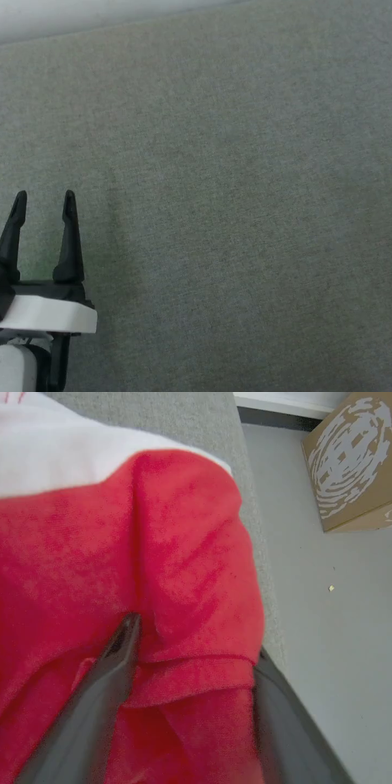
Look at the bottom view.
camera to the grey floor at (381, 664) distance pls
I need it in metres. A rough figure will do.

0.54 metres

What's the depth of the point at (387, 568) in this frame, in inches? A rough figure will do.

23 inches

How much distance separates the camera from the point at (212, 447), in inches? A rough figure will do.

7 inches

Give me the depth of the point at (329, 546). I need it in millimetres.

558 millimetres

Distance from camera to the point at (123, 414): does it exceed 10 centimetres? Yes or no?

yes

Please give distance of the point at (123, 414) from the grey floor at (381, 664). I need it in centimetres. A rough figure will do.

62 centimetres

